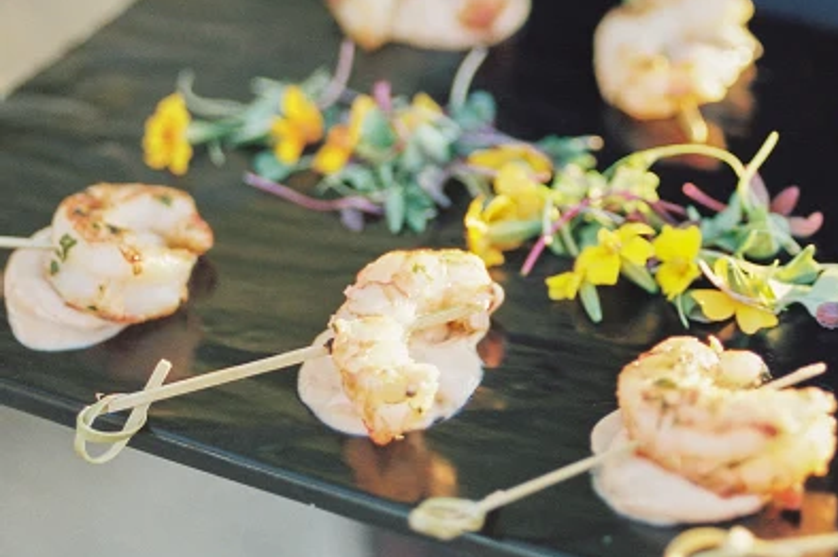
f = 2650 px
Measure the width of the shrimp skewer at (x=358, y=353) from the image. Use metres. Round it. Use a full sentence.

The estimated width of the shrimp skewer at (x=358, y=353) is 0.03 m.

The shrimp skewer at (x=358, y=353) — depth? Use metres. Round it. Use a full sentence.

Relative to the camera, the shrimp skewer at (x=358, y=353) sits at a depth of 0.54 m.

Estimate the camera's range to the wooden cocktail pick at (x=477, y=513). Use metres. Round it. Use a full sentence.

The wooden cocktail pick at (x=477, y=513) lies at roughly 0.52 m from the camera.

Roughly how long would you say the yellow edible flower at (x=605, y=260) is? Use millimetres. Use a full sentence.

Based on the photo, the length of the yellow edible flower at (x=605, y=260) is estimated at 27 mm.

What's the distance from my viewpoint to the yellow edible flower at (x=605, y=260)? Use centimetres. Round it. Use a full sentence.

Relative to the camera, the yellow edible flower at (x=605, y=260) sits at a depth of 58 cm.

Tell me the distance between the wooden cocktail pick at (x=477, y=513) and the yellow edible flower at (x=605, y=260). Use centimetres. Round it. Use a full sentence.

The wooden cocktail pick at (x=477, y=513) and the yellow edible flower at (x=605, y=260) are 8 cm apart.

